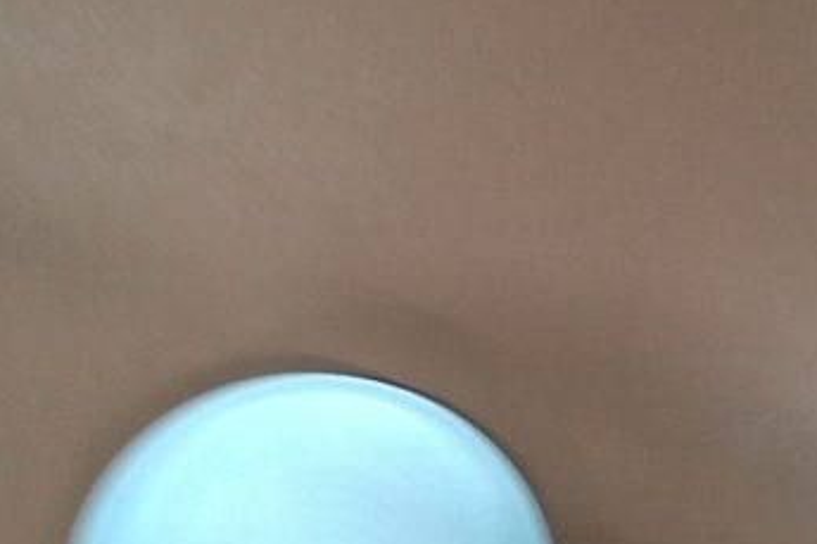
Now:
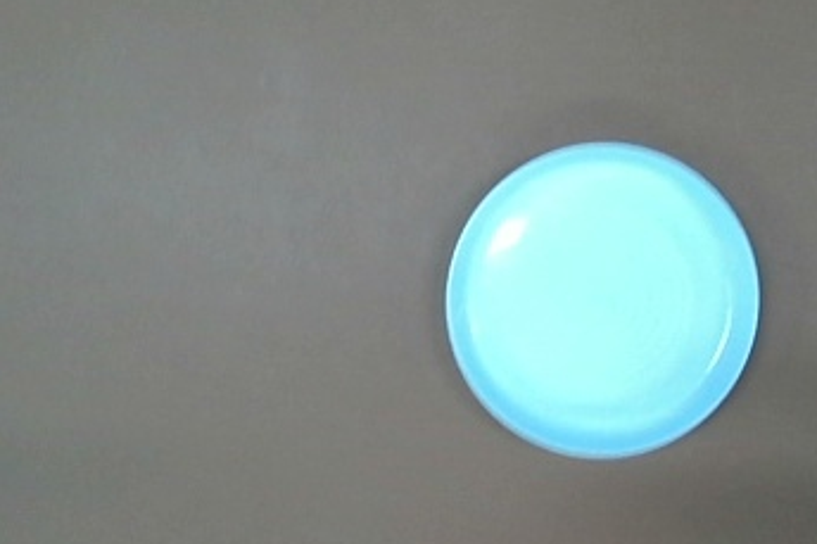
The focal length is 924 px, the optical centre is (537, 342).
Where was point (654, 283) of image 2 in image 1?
out of view
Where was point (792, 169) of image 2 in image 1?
[643, 498]
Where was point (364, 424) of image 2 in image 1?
out of view
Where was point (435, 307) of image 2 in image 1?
[71, 517]
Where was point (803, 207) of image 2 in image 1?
out of view
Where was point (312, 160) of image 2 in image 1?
out of view
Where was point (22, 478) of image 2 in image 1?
out of view
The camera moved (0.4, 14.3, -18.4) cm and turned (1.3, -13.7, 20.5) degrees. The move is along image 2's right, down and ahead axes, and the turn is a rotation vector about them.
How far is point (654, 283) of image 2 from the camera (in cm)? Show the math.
Same point in image 1: out of view, so can't triangulate
Depth: about 55.9 cm
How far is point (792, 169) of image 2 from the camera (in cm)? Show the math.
Same point in image 1: (643, 498)
Lens distortion: small
With the camera's turn undone = (643, 498) rotated by (-1.3, 13.7, -20.5) degrees = (931, 439)
Parallax in y = 439 - 169 = 270 px
Pixels from centre = 439 - 342 = 97 px
Depth = (focal length * move down - pixels from centre * move ahead) / parallax = (924 * 14.3 - 97 * (-18.4)) / 270 = (13213.2 - (-1784.8)) / 270 = 14998 / 270 = 55.5 cm
